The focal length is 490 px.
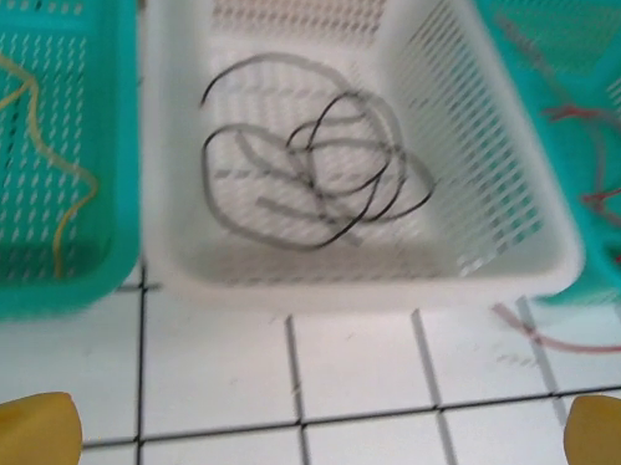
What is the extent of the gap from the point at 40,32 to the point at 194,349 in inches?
12.55

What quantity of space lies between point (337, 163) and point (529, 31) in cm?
27.9

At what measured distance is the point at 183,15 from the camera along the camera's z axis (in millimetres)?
411

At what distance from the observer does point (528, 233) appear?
33.2 cm

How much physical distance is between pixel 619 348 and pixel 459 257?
16.0 centimetres

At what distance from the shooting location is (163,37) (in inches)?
12.89

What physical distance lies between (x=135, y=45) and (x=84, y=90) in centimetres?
12.8

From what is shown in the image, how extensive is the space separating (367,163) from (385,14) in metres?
0.16

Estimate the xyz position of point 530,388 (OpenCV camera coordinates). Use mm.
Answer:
(167, 118, 366)

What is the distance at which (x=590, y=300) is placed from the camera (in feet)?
1.22

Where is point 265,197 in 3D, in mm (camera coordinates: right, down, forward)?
(-36, -28, 395)

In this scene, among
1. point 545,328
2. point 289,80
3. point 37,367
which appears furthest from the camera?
point 289,80

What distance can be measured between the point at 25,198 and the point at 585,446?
0.37 metres

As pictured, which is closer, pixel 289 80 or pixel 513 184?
pixel 513 184

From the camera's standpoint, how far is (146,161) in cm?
26.8

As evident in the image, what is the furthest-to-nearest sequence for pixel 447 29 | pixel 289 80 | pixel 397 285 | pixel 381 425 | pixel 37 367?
pixel 289 80, pixel 447 29, pixel 381 425, pixel 37 367, pixel 397 285

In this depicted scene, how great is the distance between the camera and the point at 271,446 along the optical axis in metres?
0.30

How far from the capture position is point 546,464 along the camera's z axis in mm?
339

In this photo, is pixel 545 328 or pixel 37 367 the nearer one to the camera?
pixel 37 367

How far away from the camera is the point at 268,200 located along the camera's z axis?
0.39 m

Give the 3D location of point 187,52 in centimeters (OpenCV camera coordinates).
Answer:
(-10.4, -15.2, 41.8)

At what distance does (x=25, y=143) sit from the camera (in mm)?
373
